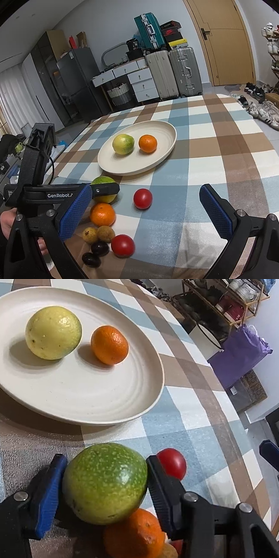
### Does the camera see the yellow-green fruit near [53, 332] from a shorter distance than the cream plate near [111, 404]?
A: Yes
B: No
A

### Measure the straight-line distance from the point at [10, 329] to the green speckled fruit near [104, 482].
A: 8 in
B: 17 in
A

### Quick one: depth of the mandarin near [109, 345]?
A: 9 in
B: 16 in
A

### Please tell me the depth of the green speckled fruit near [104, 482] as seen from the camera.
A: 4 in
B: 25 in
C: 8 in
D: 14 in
A

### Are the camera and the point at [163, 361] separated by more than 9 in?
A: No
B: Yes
B

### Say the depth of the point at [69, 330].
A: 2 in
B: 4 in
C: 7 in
C

